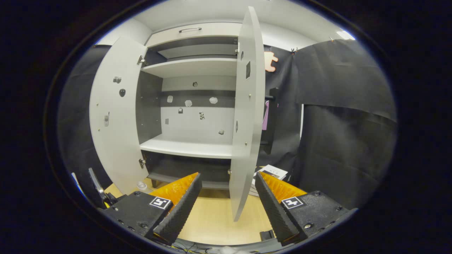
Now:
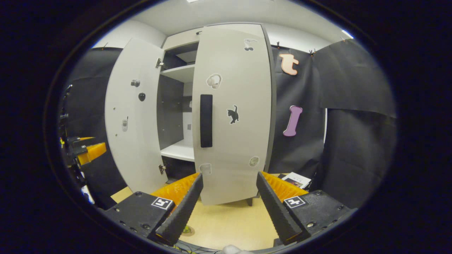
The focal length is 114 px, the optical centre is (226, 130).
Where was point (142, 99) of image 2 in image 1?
[122, 95]
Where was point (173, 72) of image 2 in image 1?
[154, 68]
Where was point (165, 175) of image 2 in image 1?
[146, 169]
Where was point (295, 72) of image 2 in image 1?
[273, 69]
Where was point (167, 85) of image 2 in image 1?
[146, 81]
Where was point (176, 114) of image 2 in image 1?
[154, 108]
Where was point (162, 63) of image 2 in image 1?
[143, 60]
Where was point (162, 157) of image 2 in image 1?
[141, 151]
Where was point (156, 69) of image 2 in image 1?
[137, 66]
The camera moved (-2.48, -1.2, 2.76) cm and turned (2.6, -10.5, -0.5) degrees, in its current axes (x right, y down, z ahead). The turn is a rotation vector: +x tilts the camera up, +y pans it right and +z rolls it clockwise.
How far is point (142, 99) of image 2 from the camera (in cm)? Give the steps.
Match in image 1: (122, 95)
Lens distortion: too large to triangulate
Depth ≈ 34.3 cm
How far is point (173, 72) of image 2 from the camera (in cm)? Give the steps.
Match in image 1: (154, 68)
Lens distortion: too large to triangulate
Depth ≈ 43.9 cm
